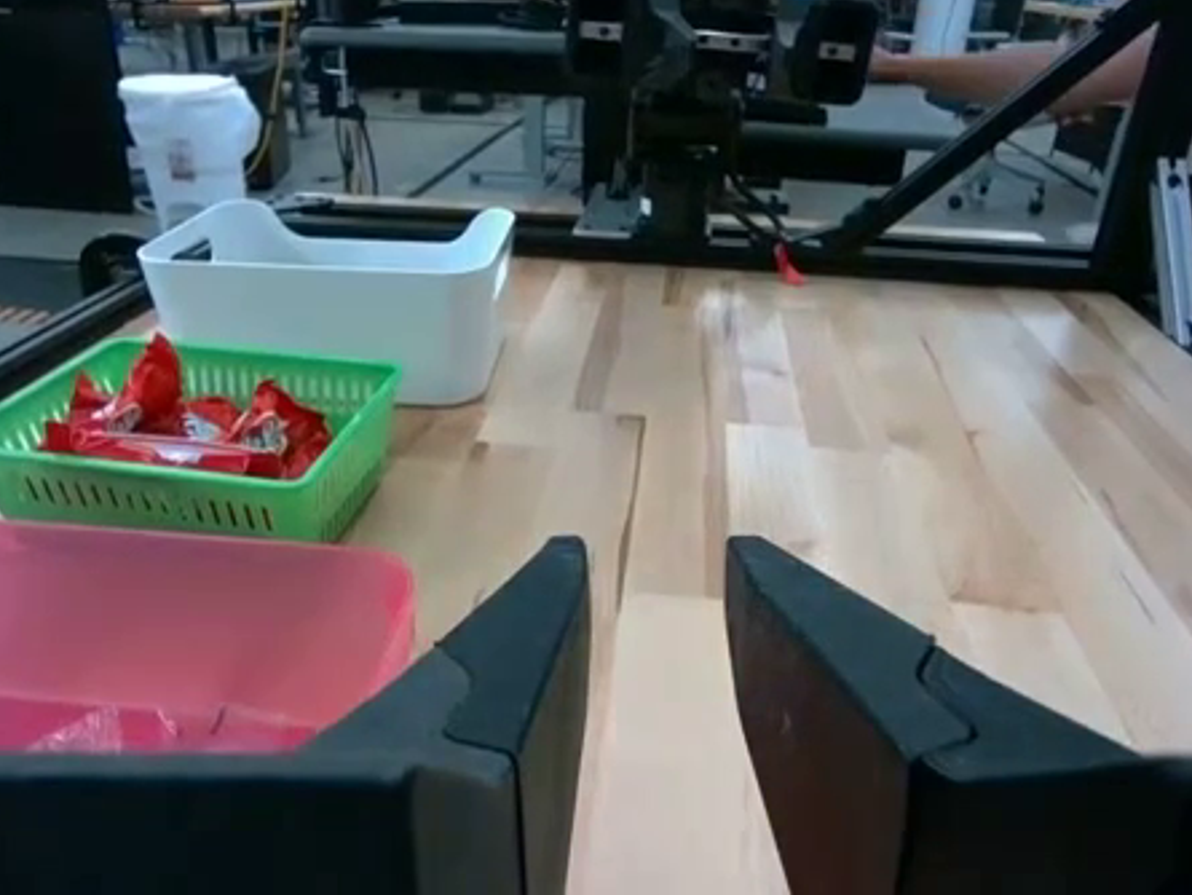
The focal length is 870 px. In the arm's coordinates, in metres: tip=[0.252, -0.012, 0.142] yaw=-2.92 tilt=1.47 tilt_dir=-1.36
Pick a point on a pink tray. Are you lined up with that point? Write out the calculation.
Pink tray: pixel (76, 617)
Going straight down, the gripper lands: below the image
Error right in the image ≈ -0.163 m
Error up in the image ≈ 0.127 m
Image right, in the arm's axes = (cos(yaw), sin(yaw)) = (cos(-2.92), sin(-2.92)) = (-0.976, -0.220)
Image up, in the arm's axes = (-sin(yaw), cos(yaw)) = (0.220, -0.976)
Move = error right × image right + error up × image up = -0.163 × (-0.976, -0.220) + 0.127 × (0.220, -0.976) = (0.187, -0.088) m
Goal = tip + move = (0.252, -0.012) + (0.187, -0.088) = (0.439, -0.100) m
Length of the move = √(0.187² + (-0.088)²) = 0.207 m
Lined up (within 0.02 m)? 0.207 ≥ 0.02, so no
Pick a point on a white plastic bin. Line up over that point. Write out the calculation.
White plastic bin: pixel (325, 296)
Going straight down, the gripper lands: below the image
Error right in the image ≈ -0.139 m
Error up in the image ≈ 0.346 m
Image right, in the arm's axes = (cos(yaw), sin(yaw)) = (cos(-2.92), sin(-2.92)) = (-0.976, -0.220)
Image up, in the arm's axes = (-sin(yaw), cos(yaw)) = (0.220, -0.976)
Move = error right × image right + error up × image up = -0.139 × (-0.976, -0.220) + 0.346 × (0.220, -0.976) = (0.212, -0.307) m
Goal = tip + move = (0.252, -0.012) + (0.212, -0.307) = (0.464, -0.319) m
Length of the move = √(0.212² + (-0.307)²) = 0.373 m
Lined up before the move (within 0.02 m)? 0.373 ≥ 0.02, so no
